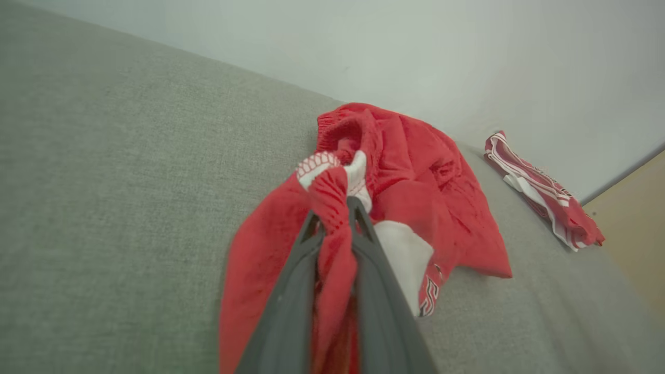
Query: nearer the camera? the crumpled garment at (425, 171) or the wall at (416, 51)
Tell me briefly.
Result: Pretty sure it's the crumpled garment.
Query: Let me know the depth of point (271, 39). Tell me briefly.
Result: 402 mm or so.
Query: Which is nearer to us in this shot, point (199, 45) or point (407, 135)? Tell me briefly.
Result: Point (407, 135), it seems.
Query: Range to point (143, 198)? Tell me briefly.
Result: 125 mm.
Query: Say the depth of point (237, 201). Tell me briefly.
Result: Point (237, 201) sits about 147 mm away.
